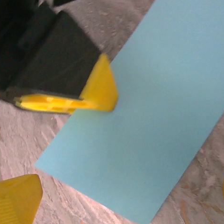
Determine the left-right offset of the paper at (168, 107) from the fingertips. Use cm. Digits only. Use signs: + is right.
3.1
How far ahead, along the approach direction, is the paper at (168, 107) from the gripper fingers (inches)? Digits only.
2.9
